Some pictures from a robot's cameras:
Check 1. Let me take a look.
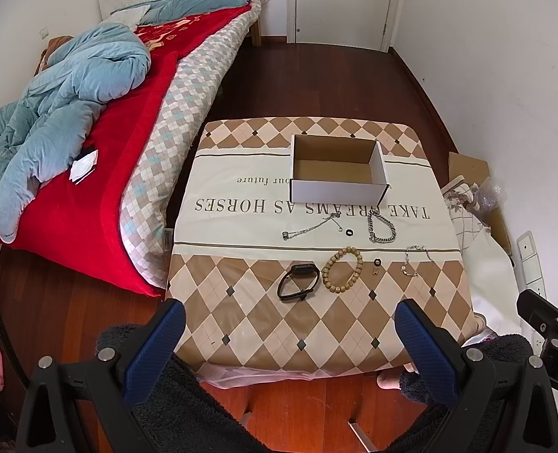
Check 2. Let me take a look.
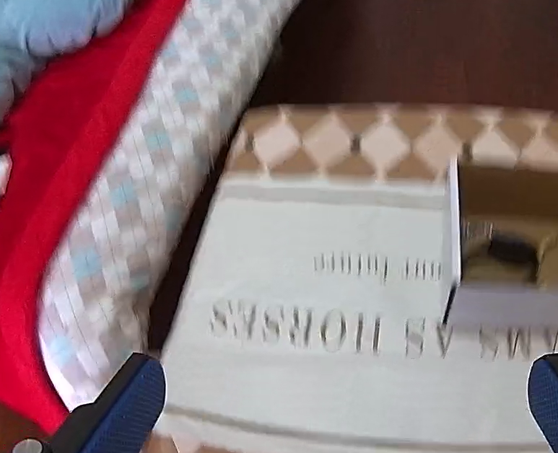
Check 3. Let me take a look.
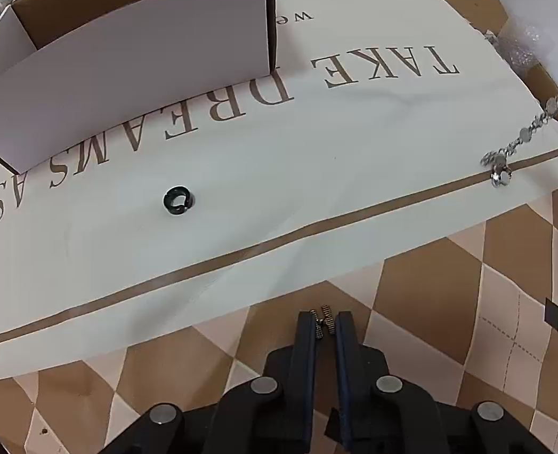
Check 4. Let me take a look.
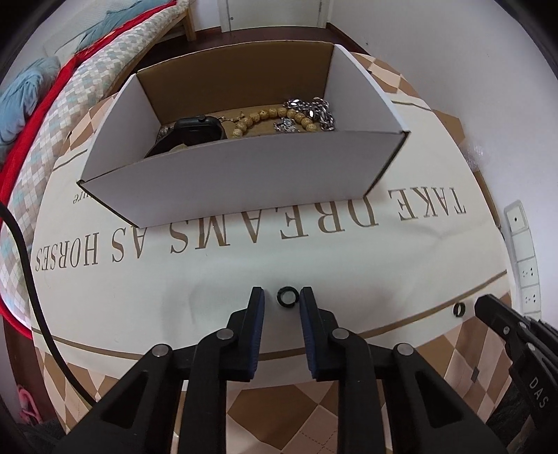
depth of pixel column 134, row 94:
11.5 cm
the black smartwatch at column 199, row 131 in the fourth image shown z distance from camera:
14.1 cm
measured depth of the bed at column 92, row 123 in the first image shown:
60.2 cm
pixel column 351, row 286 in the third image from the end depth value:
36.7 cm
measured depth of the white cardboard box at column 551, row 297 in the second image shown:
26.3 cm
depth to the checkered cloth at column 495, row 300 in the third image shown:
12.7 cm
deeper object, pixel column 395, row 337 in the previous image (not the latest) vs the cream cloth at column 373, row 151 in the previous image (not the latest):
the cream cloth at column 373, row 151 in the previous image (not the latest)
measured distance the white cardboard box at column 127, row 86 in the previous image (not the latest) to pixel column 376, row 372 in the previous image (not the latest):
16.8 cm
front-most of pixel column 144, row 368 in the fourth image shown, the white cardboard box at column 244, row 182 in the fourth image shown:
pixel column 144, row 368 in the fourth image shown
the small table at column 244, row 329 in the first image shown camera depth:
38.3 cm
